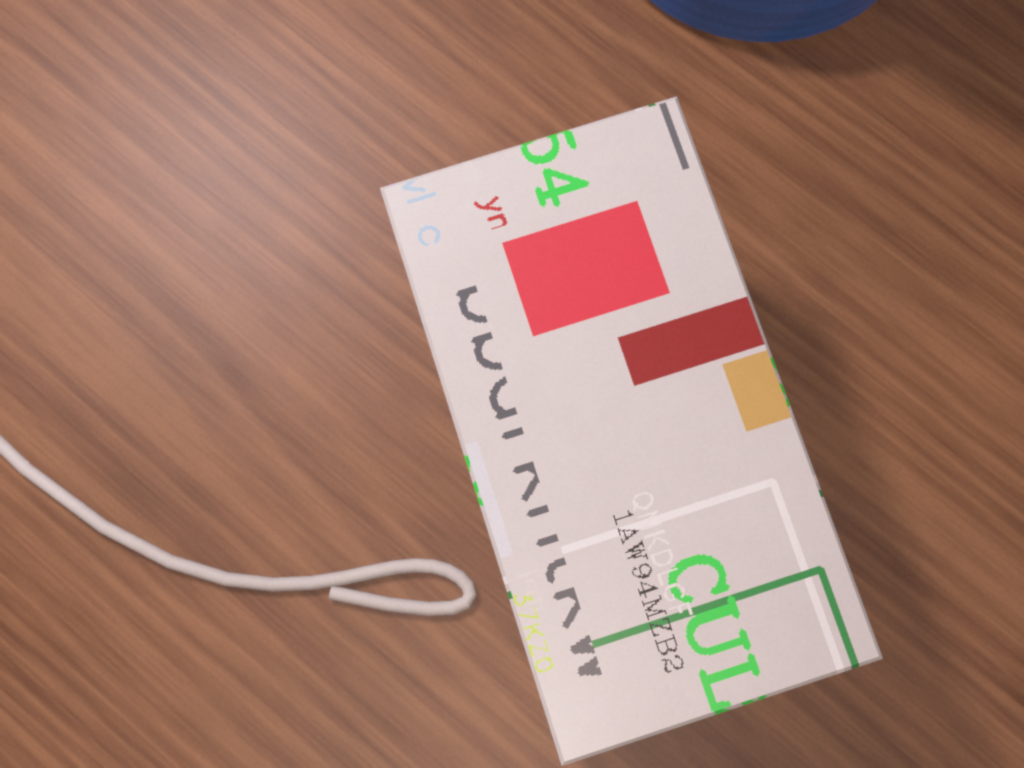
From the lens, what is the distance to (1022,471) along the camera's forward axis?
11.70 inches

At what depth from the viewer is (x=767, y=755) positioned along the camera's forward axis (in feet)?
0.937

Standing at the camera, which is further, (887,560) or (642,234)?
(887,560)

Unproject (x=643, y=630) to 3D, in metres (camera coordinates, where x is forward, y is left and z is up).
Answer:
(0.217, -0.026, -0.050)

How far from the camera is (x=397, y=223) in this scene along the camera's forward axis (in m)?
0.231

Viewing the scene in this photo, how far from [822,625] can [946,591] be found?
0.307 feet

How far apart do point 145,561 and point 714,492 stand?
0.162 meters

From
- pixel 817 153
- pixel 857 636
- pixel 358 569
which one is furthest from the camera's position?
pixel 817 153

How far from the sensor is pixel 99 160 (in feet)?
1.029

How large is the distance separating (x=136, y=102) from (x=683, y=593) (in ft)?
0.704

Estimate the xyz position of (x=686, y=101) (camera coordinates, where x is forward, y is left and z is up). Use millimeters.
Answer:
(315, -51, 82)

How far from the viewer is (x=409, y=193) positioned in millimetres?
232

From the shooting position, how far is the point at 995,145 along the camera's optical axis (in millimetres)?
312

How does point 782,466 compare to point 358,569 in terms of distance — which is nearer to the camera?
point 782,466

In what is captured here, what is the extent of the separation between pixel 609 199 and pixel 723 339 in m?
0.039

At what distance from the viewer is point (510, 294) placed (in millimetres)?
228

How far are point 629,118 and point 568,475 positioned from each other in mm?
79

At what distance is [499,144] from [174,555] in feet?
0.482

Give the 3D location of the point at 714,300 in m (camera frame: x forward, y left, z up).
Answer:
(0.228, -0.043, 0.018)

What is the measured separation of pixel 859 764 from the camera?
0.936ft

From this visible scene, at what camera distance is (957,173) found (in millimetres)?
311

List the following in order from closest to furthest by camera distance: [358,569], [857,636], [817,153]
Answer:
1. [857,636]
2. [358,569]
3. [817,153]
